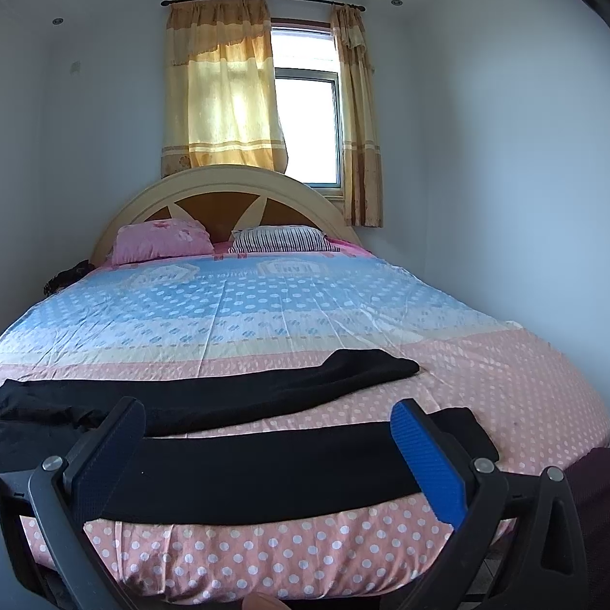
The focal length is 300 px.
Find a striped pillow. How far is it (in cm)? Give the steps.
Position in the image: (264, 237)
Endpoints: (233, 239), (327, 238)
Size in pixels = √((327 − 233)² + (239 − 238)²) = 94 px
Physical size ≈ 55.8 cm
Distance from the camera = focal length × physical size ÷ size in pixels = 300 × 55.8 ÷ 94 = 178.1 cm
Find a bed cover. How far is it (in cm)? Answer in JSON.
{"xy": [203, 315], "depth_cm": 82.7}
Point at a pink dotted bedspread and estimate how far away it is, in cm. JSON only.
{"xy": [455, 374], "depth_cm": 46.6}
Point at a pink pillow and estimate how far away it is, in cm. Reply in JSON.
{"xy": [167, 237], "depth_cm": 156.2}
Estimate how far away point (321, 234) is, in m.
1.742
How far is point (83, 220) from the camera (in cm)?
186.6
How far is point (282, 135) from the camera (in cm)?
183.0
